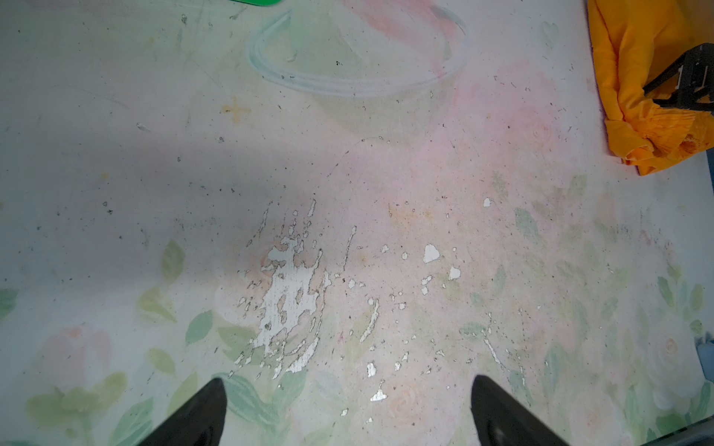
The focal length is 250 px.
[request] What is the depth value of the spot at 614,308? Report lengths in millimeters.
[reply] 368 mm
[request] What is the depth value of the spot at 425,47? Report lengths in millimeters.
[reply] 301 mm
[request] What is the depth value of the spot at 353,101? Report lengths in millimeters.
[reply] 264 mm
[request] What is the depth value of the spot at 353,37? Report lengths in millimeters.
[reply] 271 mm
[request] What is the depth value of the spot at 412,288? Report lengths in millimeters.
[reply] 264 mm
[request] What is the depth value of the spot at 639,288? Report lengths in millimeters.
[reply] 392 mm
